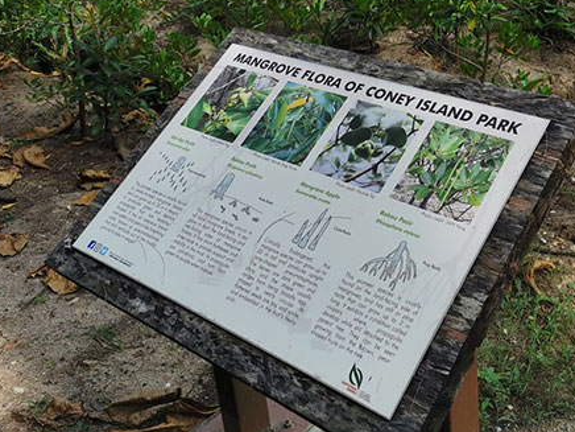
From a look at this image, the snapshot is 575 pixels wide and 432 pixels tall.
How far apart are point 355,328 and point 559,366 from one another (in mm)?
1509

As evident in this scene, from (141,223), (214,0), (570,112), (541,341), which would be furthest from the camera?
(214,0)

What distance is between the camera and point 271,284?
1.49 m

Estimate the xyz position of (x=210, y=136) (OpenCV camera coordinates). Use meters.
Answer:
(-0.19, -0.19, 1.81)

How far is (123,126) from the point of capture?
4.09 metres

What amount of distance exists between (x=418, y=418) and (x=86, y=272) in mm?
906

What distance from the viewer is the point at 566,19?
454 cm

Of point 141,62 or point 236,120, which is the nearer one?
point 236,120

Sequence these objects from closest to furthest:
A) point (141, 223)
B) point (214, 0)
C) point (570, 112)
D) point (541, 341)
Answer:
point (570, 112) < point (141, 223) < point (541, 341) < point (214, 0)

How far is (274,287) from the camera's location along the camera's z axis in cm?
148

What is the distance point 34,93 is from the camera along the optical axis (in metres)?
4.36

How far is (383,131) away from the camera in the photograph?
1561 mm

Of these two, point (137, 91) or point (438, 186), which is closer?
point (438, 186)

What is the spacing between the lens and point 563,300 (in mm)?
2839

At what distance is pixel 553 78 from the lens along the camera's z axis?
4268mm

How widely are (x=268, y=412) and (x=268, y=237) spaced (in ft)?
2.92

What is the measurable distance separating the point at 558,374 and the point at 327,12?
3.19 m

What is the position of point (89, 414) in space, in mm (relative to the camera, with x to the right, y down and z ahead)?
(-660, 659, 2520)

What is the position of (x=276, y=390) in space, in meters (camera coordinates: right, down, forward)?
(-0.02, 0.32, 1.39)

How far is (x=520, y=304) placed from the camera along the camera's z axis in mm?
2814

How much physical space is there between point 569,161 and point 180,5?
4288 millimetres

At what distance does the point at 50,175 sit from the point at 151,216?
7.79 feet

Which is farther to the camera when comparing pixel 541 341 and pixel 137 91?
pixel 137 91
